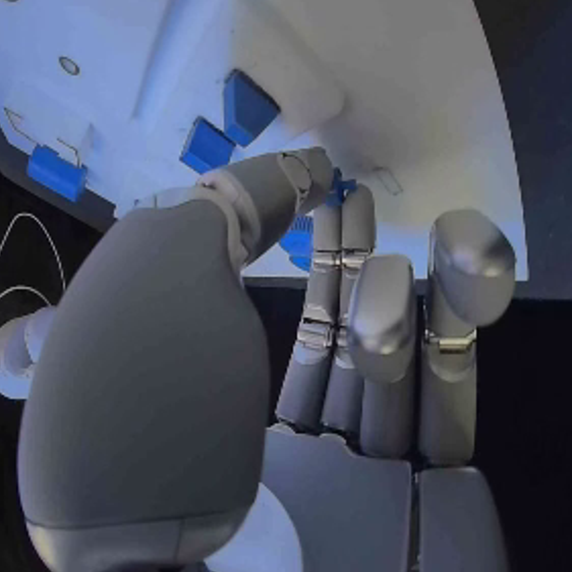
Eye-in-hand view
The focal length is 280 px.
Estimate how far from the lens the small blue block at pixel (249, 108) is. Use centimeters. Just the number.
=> 9.5
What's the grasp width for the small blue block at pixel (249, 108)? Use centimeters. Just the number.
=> 1.8
